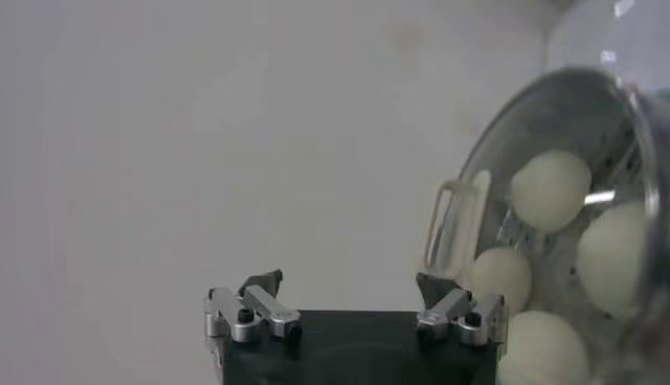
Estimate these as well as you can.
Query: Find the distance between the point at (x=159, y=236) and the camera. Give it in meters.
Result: The point at (x=159, y=236) sits about 0.565 meters away.
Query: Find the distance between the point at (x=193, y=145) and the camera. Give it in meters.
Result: The point at (x=193, y=145) sits about 0.607 meters away.
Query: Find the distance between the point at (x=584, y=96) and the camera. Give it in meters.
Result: The point at (x=584, y=96) sits about 0.309 meters away.
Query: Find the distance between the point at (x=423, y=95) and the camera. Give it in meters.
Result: The point at (x=423, y=95) sits about 0.666 meters away.
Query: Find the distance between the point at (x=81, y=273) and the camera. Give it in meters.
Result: The point at (x=81, y=273) sits about 0.534 meters away.
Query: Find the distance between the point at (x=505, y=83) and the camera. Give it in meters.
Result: The point at (x=505, y=83) sits about 0.684 meters away.
